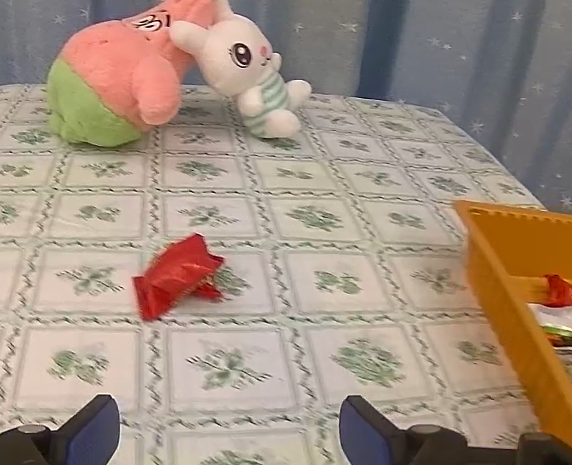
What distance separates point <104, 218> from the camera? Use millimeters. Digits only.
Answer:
439
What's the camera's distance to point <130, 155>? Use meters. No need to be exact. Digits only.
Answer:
0.55
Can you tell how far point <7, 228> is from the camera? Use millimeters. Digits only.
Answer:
405
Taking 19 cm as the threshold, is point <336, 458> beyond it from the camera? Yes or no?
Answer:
Yes.
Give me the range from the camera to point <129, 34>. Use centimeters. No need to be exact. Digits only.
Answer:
52
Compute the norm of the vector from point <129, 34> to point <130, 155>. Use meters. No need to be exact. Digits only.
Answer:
0.14
